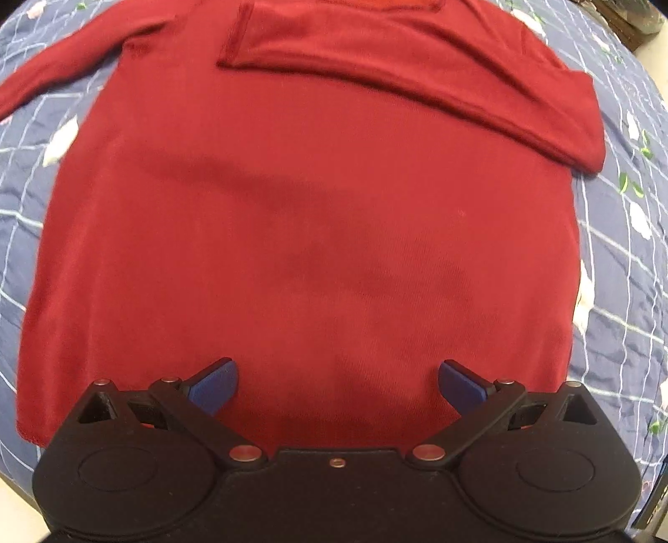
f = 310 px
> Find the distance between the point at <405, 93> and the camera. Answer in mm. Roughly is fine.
189
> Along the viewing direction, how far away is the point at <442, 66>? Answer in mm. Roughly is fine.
202
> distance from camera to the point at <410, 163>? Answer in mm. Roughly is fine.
181
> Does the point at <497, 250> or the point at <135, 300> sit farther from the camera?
point at <497, 250>
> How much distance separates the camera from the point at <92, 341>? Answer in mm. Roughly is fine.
145
